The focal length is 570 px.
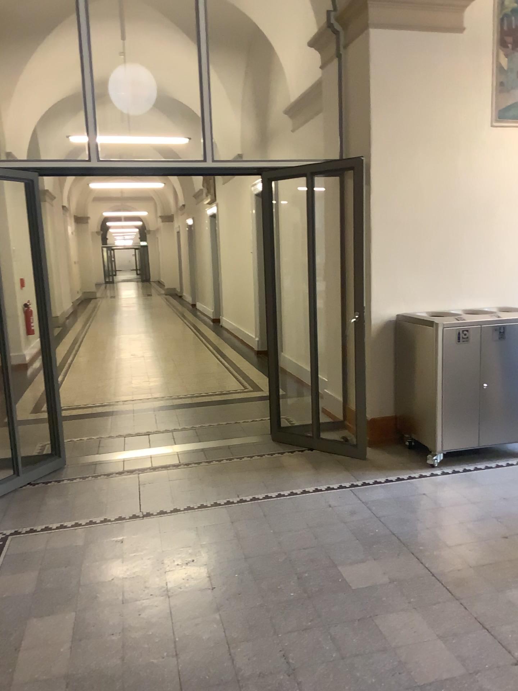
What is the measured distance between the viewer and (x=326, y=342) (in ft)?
16.4

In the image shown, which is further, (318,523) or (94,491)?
(94,491)

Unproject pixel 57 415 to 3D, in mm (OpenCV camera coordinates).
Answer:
(-1452, 561, 4129)

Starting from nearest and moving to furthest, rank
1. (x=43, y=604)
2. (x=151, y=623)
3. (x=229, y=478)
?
(x=151, y=623), (x=43, y=604), (x=229, y=478)

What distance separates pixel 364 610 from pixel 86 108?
3.66m

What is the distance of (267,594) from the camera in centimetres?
255

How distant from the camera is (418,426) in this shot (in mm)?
4105

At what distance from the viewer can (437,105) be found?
4.18 meters

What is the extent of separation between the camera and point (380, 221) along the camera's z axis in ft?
13.8

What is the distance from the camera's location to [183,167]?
4.19m

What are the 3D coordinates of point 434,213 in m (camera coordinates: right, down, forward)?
(1.32, -0.93, 4.29)

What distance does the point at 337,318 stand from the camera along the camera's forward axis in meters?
4.84

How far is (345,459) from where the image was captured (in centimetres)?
412

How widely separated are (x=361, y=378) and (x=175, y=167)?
2.10 meters

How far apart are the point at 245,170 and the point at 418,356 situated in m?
1.86

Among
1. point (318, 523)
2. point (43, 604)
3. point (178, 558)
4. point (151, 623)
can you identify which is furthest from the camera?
point (318, 523)

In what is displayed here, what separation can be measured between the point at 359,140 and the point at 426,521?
273 cm

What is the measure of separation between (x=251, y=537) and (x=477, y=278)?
2.70 metres

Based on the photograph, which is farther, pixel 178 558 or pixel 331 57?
pixel 331 57

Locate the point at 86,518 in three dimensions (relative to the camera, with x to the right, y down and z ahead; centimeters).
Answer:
(-100, 105, 334)

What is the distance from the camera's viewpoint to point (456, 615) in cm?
234

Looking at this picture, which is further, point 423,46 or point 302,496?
point 423,46

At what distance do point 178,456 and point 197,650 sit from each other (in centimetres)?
215
